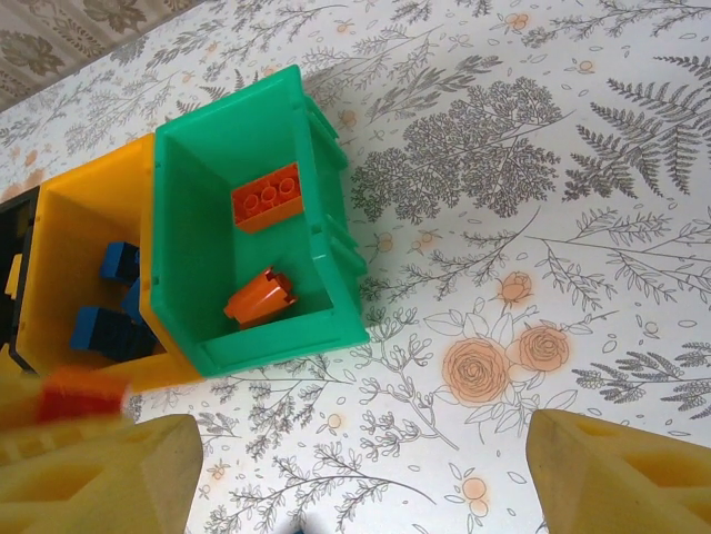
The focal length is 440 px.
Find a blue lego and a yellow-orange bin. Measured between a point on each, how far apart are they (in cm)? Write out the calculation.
Blue lego: at (119, 267), depth ≈ 35.4 cm
Yellow-orange bin: at (97, 205), depth ≈ 37.1 cm
Difference across the image ≈ 6.1 cm
Depth difference = 37.1 - 35.4 = 1.7 cm
Straight-line distance = sqrt(difference across the image^2 + depth difference^2) = sqrt(6.1^2 + 1.7^2) = 6.3 cm
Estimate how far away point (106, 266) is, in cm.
35.9
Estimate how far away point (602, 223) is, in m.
0.259
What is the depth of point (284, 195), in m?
0.325
